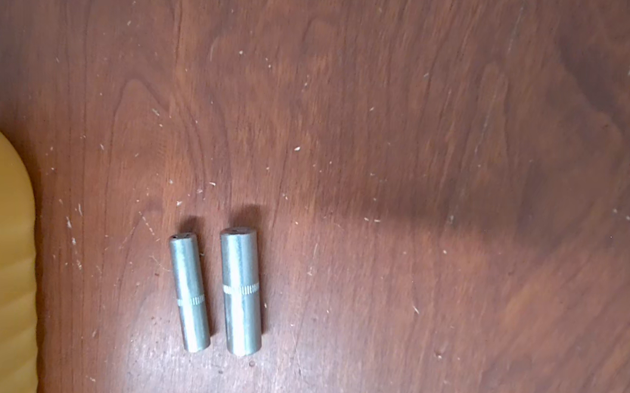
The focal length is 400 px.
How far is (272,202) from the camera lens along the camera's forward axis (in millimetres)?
162

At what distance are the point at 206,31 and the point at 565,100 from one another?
0.430ft

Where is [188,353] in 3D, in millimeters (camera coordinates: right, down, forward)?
(-58, 66, 172)

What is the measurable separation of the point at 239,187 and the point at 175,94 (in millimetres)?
44

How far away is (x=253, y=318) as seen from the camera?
0.510 ft

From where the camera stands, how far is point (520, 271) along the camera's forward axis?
0.514 ft

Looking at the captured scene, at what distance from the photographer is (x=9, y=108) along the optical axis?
169 mm

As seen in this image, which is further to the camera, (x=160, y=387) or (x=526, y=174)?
(x=160, y=387)

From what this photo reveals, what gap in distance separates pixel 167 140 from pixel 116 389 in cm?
11.4

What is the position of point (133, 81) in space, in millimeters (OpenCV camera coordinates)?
(-77, -45, 163)

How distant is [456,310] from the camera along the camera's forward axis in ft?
0.524

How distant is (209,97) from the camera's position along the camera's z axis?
0.161 m

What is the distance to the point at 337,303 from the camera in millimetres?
164

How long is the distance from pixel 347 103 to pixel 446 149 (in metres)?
0.039

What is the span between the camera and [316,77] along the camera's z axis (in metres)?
0.156

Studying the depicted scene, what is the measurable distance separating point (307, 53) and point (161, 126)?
6.5 cm

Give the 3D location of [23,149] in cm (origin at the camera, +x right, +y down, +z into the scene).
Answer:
(-13.4, -2.0, 17.0)

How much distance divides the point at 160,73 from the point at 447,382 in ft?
0.538

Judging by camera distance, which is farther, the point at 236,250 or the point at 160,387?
the point at 160,387

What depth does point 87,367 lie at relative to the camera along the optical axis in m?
0.177
